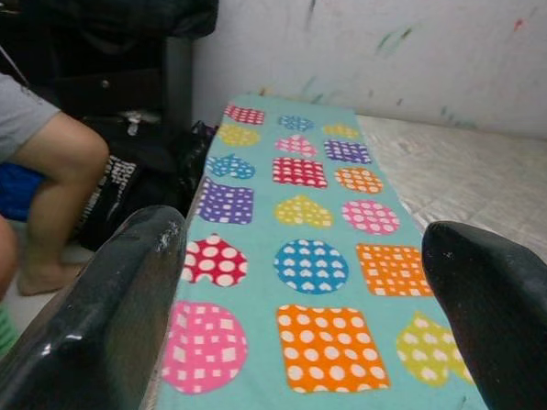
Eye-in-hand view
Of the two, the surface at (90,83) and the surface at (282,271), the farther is the surface at (90,83).
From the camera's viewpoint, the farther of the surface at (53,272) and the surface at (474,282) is the surface at (53,272).
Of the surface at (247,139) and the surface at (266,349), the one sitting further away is the surface at (247,139).
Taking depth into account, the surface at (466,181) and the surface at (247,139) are 63.6 centimeters apart.
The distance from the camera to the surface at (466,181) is 104.9 centimeters.
